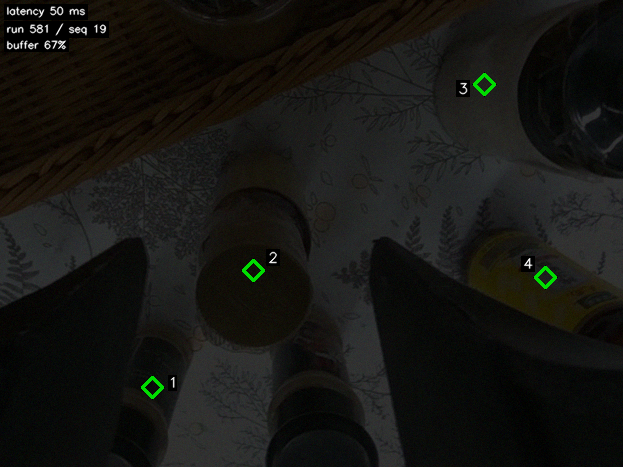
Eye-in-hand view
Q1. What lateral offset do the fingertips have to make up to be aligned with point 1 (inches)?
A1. left: 1.8 inches

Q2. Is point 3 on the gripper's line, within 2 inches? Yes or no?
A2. no

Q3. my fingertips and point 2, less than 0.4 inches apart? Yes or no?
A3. no

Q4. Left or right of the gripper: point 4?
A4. right

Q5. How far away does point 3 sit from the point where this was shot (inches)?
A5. 8.2 inches

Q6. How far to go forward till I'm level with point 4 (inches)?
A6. 1.0 inches

